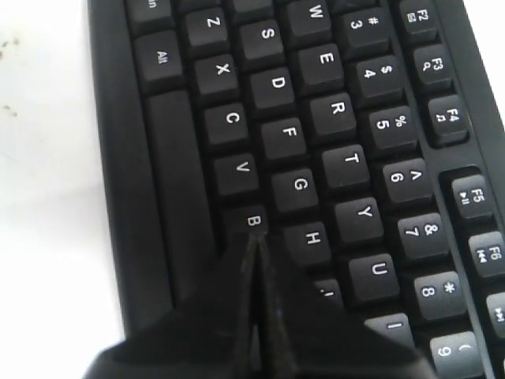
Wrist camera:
Input: What's the camera's distance to the keyboard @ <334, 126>, in cm?
Output: about 13.7 cm
Input: please estimate depth for the key @ <156, 50>
[cm]
Output: about 14.6 cm
Input: What left/right and up/down correction puts the keyboard dead ahead of the jaws, in cm?
Output: right 2.8 cm, then up 4.1 cm
Input: What side-to-side motion aligns the claw with the key @ <156, 50>, in cm?
Output: left 3.7 cm
